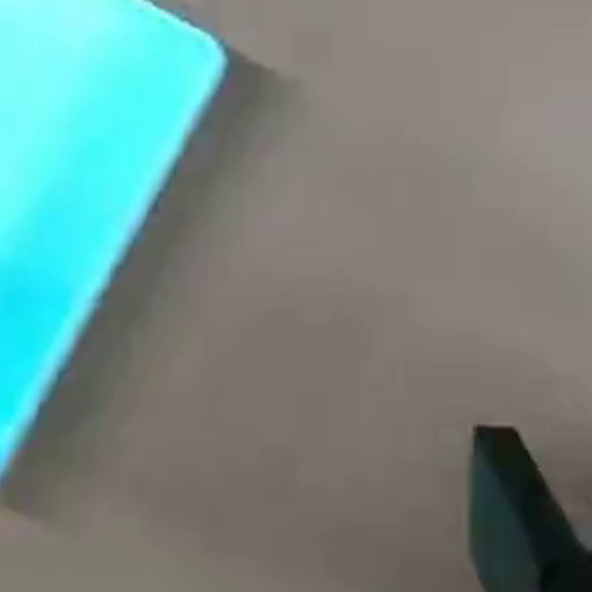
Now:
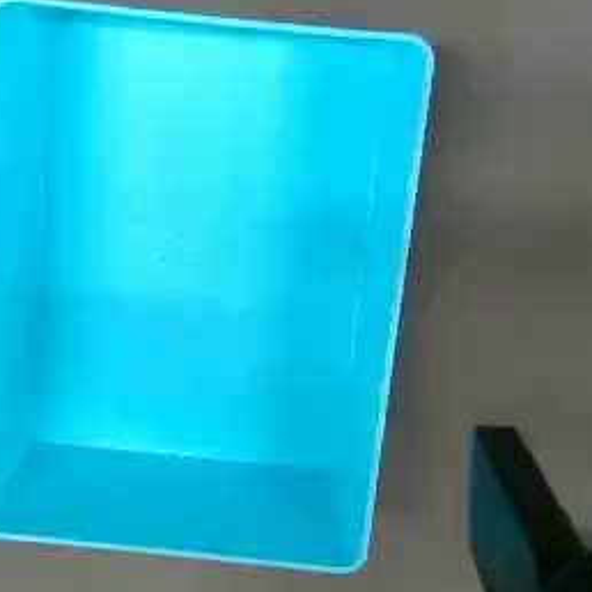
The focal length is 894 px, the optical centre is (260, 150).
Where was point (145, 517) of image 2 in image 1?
out of view
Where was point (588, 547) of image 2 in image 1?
on the gripper
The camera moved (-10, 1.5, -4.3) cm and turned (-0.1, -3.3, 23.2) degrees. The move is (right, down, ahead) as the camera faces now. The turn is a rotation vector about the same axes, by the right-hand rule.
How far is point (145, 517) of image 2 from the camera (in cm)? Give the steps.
Same point in image 1: out of view, so can't triangulate
Depth ≈ 55.2 cm
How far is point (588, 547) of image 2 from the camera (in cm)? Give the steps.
Same point in image 1: it moves with the camera, so can't triangulate
Depth ≈ 10.8 cm
